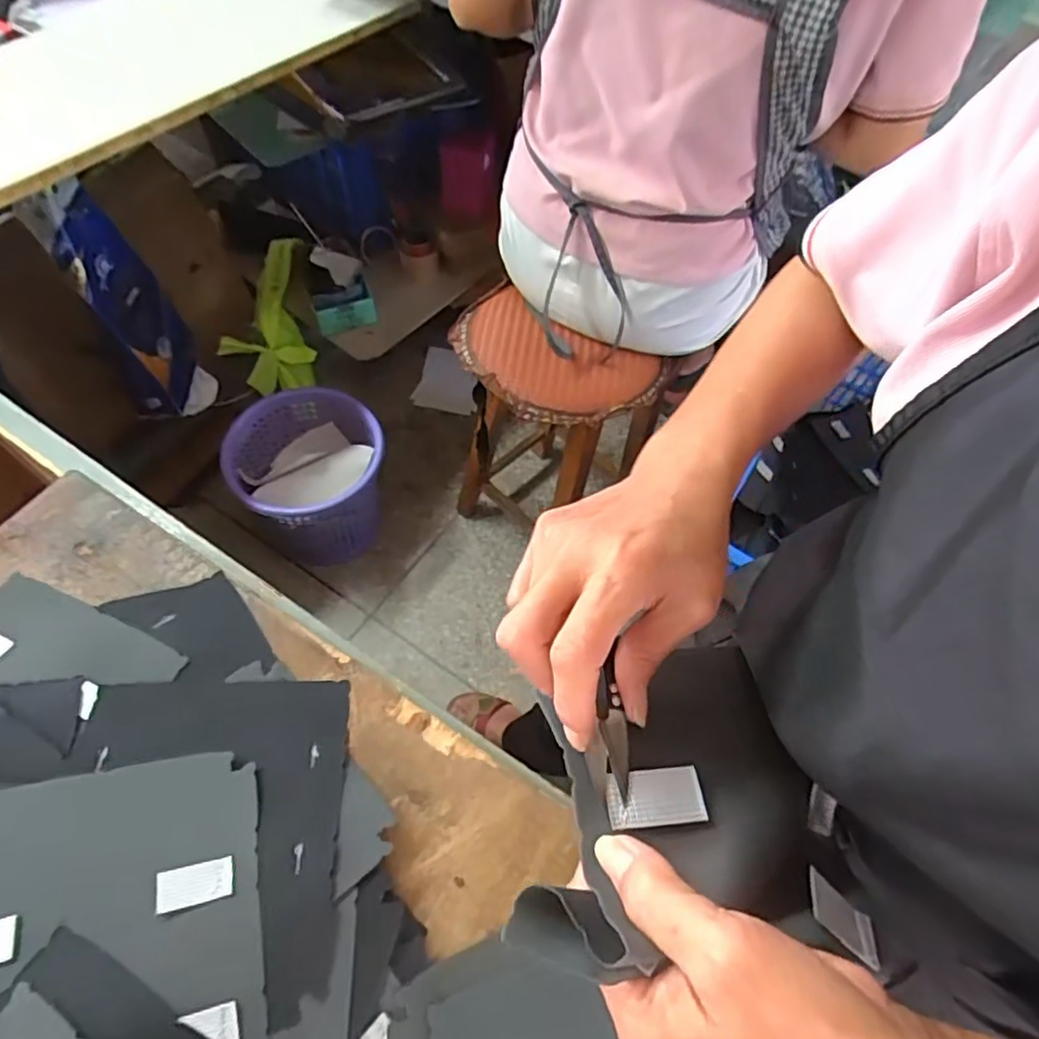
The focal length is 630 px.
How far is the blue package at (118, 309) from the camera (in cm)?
117.1
